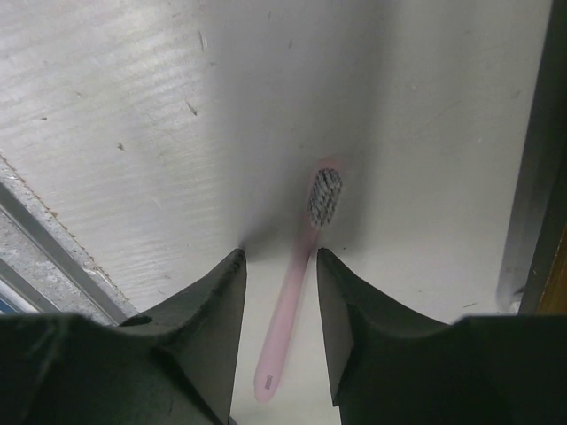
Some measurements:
The estimated depth of the table located at 132,106 from the camera is 0.107 m.
In camera coordinates, the pink toothbrush located at 301,266 has a depth of 0.156 m.
Going straight from the table located at 132,106 to the pink toothbrush located at 301,266 covers 0.093 m.
Of point 106,272 and point 345,372, the lower depth value goes to point 345,372.
